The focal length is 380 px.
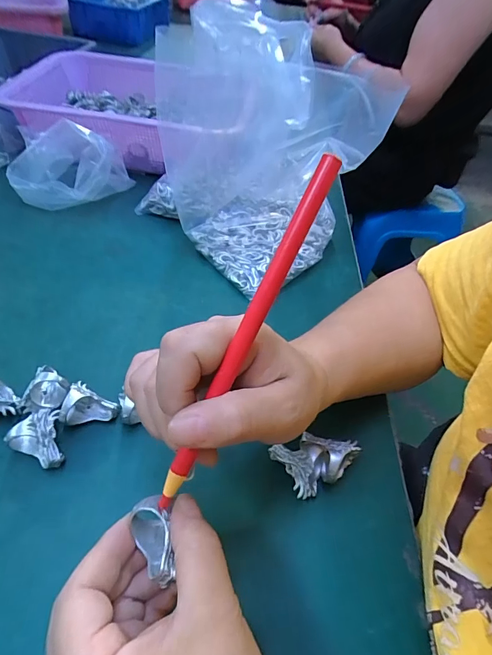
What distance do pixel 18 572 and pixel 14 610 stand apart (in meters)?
0.018

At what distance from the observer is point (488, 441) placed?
0.640 feet

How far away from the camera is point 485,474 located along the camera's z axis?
0.190 m

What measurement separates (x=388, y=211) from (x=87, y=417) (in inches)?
35.29

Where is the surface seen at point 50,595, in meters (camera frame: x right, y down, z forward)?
(-0.109, 0.149, 0.212)

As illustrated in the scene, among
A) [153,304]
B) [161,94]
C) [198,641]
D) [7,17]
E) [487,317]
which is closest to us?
[198,641]

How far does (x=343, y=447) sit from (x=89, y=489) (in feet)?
0.566

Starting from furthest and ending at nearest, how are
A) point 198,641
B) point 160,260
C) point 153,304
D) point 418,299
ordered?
point 160,260
point 153,304
point 418,299
point 198,641

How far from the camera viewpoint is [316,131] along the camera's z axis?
352 millimetres

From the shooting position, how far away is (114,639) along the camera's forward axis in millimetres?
139

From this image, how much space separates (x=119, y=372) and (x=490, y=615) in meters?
0.271

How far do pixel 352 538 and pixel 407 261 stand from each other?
1191 millimetres

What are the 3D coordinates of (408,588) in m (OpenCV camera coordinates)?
(0.098, 0.157, 0.229)

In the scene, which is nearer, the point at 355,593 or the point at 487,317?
the point at 355,593

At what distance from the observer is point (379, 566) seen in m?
0.235

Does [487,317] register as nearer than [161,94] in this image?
Yes

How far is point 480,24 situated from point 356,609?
2.744 ft

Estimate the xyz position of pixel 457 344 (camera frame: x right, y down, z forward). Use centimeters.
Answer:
(15.3, 1.2, 27.7)

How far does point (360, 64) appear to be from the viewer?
27.49 inches

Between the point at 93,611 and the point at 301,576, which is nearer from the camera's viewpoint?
the point at 93,611

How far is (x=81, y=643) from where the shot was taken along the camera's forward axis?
0.446 ft

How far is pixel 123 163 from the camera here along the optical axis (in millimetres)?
496

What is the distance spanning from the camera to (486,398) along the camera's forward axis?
0.655 feet
